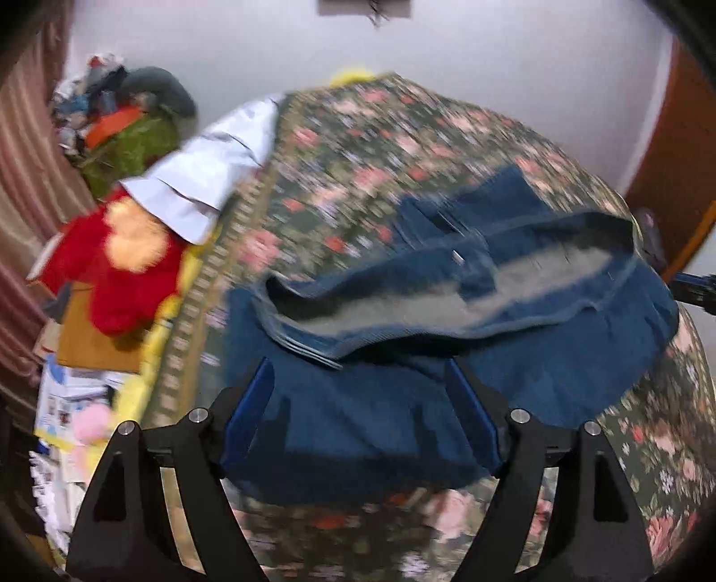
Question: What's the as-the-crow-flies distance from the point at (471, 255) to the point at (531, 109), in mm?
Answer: 1558

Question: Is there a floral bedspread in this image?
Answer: Yes.

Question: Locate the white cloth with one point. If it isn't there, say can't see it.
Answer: (210, 179)

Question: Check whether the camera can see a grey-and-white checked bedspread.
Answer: No.

